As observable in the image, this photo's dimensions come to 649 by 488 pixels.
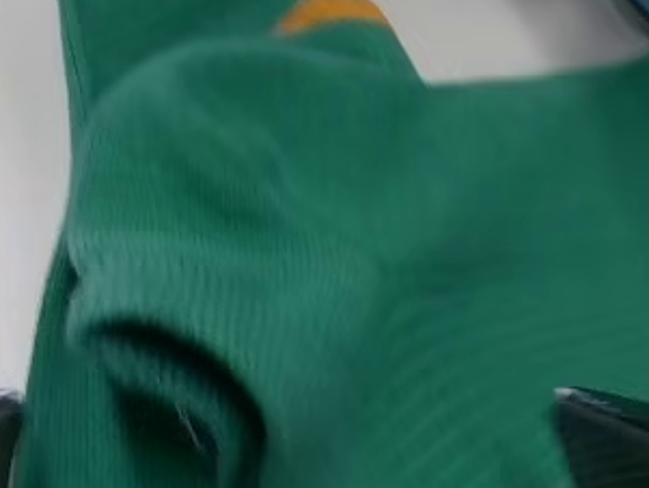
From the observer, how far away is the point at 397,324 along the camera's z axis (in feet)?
0.432

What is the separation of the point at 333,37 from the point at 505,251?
1.95 inches

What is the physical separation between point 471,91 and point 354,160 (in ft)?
0.118

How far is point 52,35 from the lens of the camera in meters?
0.153

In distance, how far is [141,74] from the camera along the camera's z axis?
13.6 cm

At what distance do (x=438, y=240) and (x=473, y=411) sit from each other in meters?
0.031

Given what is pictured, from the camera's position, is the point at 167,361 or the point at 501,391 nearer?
the point at 167,361

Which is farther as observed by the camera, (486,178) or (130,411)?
(486,178)

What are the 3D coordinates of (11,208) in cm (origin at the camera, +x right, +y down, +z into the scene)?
(-4.9, -0.6, 12.8)

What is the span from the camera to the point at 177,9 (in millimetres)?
157

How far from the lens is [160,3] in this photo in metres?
0.157

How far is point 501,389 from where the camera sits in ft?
0.434

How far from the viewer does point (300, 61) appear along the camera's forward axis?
14.9 cm

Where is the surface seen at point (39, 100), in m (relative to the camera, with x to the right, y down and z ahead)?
(-0.049, -0.025, 0.143)

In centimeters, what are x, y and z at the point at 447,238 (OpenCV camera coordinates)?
(2.0, -0.1, 14.6)

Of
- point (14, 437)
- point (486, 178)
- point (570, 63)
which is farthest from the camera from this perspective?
point (570, 63)

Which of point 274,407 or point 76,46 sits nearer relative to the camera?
point 274,407

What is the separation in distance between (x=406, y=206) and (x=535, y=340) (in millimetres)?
31

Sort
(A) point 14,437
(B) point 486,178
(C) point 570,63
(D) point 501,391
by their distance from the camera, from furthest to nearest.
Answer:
(C) point 570,63 → (B) point 486,178 → (D) point 501,391 → (A) point 14,437

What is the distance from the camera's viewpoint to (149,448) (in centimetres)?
10.6

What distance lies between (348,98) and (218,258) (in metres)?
0.048

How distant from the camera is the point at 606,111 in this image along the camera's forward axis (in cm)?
18.0
